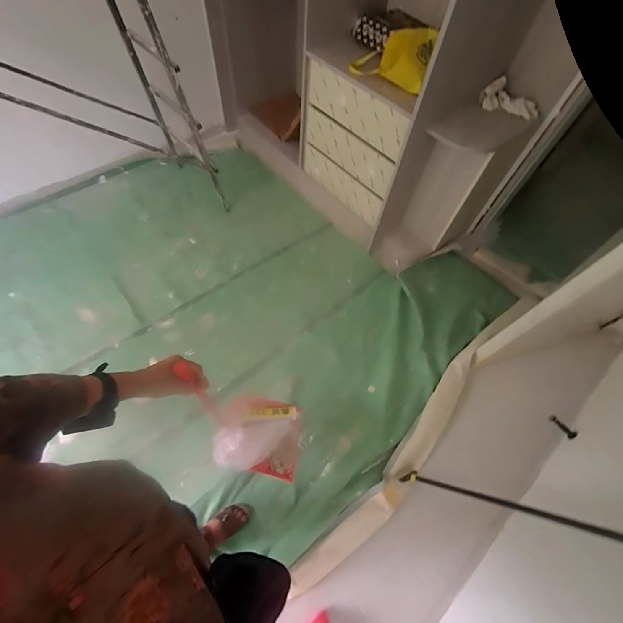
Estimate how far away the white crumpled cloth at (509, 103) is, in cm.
129.9
